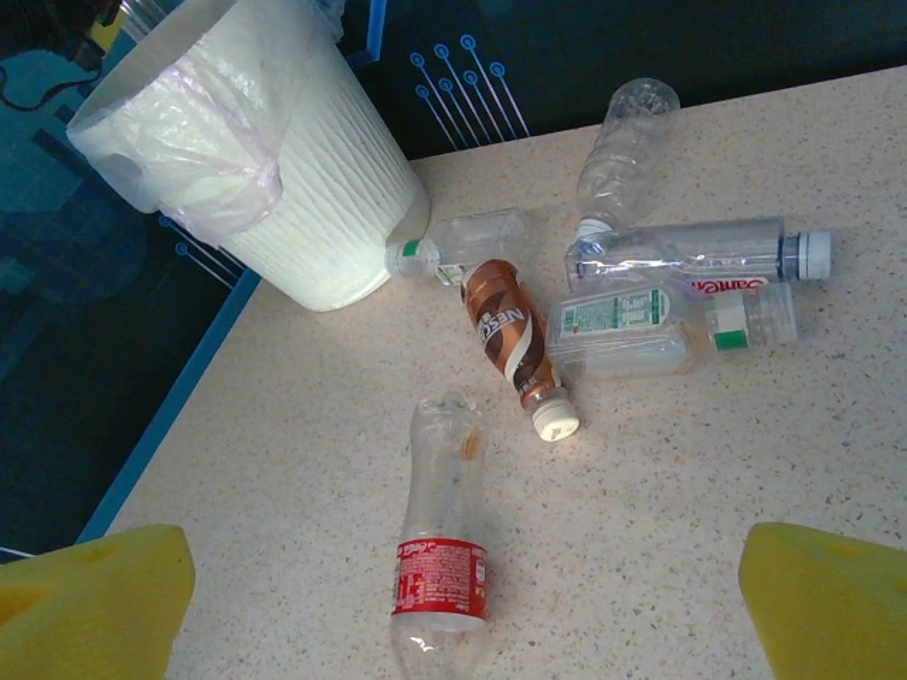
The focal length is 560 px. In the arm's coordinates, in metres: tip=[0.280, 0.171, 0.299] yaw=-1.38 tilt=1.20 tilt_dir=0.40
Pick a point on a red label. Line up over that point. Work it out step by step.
Red label: pixel (440, 570)
Where the gripper would land: below the image
Gap right in the image ≈ -0.140 m
Gap up in the image ≈ 0.081 m
Image right, in the arm's axes = (cos(yaw), sin(yaw)) = (cos(-1.38), sin(-1.38)) = (0.190, -0.982)
Image up, in the arm's axes = (-sin(yaw), cos(yaw)) = (0.982, 0.190)
Move = gap right × image right + gap up × image up = -0.140 × (0.190, -0.982) + 0.081 × (0.982, 0.190) = (0.053, 0.153) m
Goal = tip + move = (0.280, 0.171) + (0.053, 0.153) = (0.333, 0.324) m
Length of the move = √(0.053² + 0.153²) = 0.162 m
Already lined up (within 0.02 m)? 0.162 ≥ 0.02, so no
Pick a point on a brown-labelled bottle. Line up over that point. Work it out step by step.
Brown-labelled bottle: pixel (508, 325)
Where the gripper would land: below the image
Gap right in the image ≈ -0.080 m
Gap up in the image ≈ 0.261 m
Image right, in the arm's axes = (cos(yaw), sin(yaw)) = (cos(-1.38), sin(-1.38)) = (0.190, -0.982)
Image up, in the arm's axes = (-sin(yaw), cos(yaw)) = (0.982, 0.190)
Move = gap right × image right + gap up × image up = -0.080 × (0.190, -0.982) + 0.261 × (0.982, 0.190) = (0.241, 0.128) m
Goal = tip + move = (0.280, 0.171) + (0.241, 0.128) = (0.521, 0.299) m
Length of the move = √(0.241² + 0.128²) = 0.273 m
Already lined up (within 0.02 m)? 0.273 ≥ 0.02, so no
